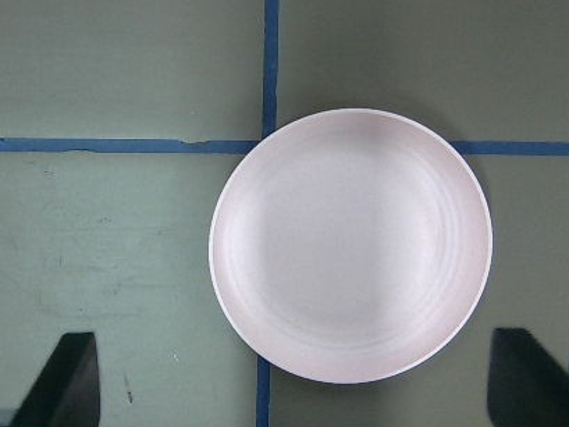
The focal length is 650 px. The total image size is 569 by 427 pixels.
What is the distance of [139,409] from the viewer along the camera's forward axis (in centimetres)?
50.1

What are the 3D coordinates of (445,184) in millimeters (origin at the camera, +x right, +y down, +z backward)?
(113, -21, -465)

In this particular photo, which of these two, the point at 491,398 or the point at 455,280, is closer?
the point at 491,398

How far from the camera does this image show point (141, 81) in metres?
0.446

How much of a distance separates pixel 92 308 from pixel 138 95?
6.37 inches

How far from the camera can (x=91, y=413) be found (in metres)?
0.138

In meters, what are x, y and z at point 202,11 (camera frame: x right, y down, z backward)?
(-0.056, -0.138, -0.438)

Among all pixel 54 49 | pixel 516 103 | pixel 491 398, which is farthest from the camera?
pixel 516 103

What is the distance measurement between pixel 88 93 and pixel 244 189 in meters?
0.128

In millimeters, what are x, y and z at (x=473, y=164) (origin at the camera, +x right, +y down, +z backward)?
(136, -35, -478)

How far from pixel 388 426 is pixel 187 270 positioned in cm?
20.1

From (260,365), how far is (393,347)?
10.0 cm

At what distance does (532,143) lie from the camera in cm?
47.8

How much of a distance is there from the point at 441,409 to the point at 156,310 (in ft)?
0.768

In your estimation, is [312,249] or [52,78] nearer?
[52,78]

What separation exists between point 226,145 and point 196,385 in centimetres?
18.7

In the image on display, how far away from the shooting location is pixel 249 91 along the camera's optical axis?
45.3 centimetres

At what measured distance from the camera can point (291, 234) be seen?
47.5cm

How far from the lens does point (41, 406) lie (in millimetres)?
112

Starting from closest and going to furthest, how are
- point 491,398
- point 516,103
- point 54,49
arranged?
point 491,398 < point 54,49 < point 516,103

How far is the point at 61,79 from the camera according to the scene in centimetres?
44.1

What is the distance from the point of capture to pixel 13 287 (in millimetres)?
472

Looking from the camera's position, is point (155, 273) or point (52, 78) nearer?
point (52, 78)
